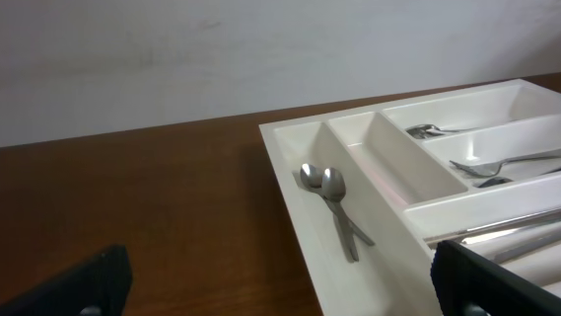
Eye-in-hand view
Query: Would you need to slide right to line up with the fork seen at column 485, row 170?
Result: Yes
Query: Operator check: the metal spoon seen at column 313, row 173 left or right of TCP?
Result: Right
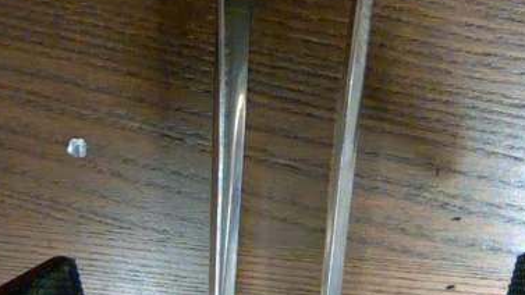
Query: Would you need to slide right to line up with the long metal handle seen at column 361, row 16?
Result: Yes
